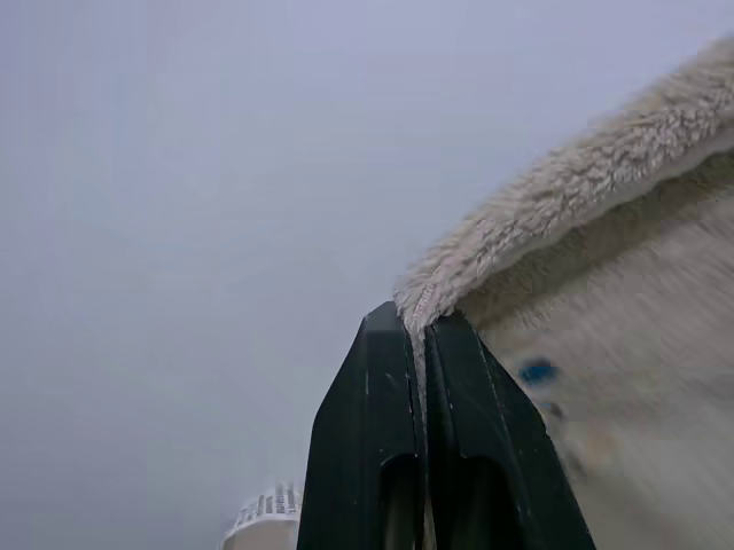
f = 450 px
depth of the spot at pixel x=651, y=257
(in mm)
It's about 99 mm away.

Could you figure out which of the spot at pixel x=602, y=265 and the spot at pixel x=398, y=364 is farther away?
The spot at pixel x=602, y=265 is deeper.

Between the spot at pixel x=653, y=272 and the spot at pixel x=673, y=142, what's closest to the camera?
Going with the spot at pixel x=673, y=142.

I want to know how far the spot at pixel x=568, y=201 is from the camera. (in mm)
About 79 mm.

Estimate the distance from the camera to the spot at pixel x=710, y=116. (in mm)
Estimated at 76 mm.

how far between the spot at pixel x=653, y=272 and the spot at pixel x=398, y=364
(in mm)
Close to 65 mm.

